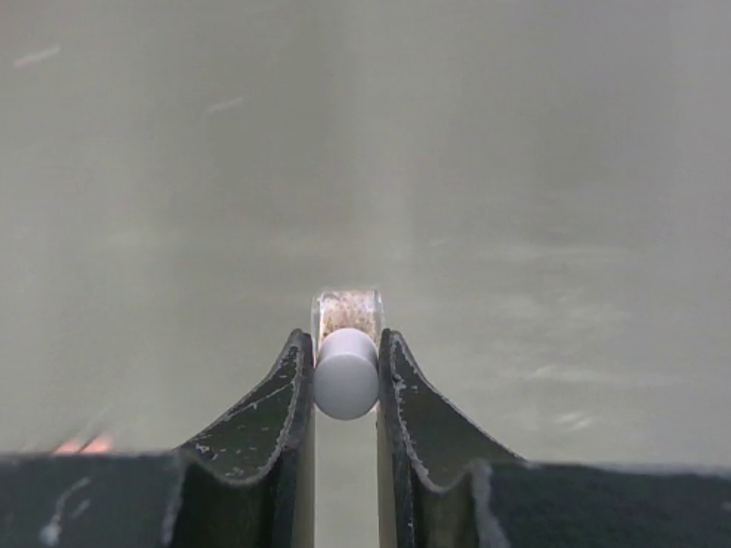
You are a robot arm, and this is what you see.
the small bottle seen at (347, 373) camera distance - 5 inches.
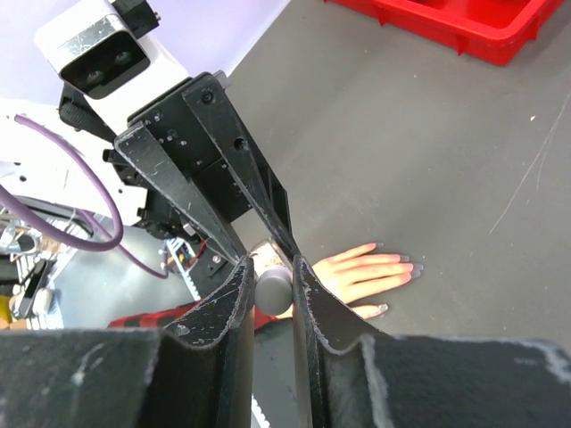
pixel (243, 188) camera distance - 8 inches.
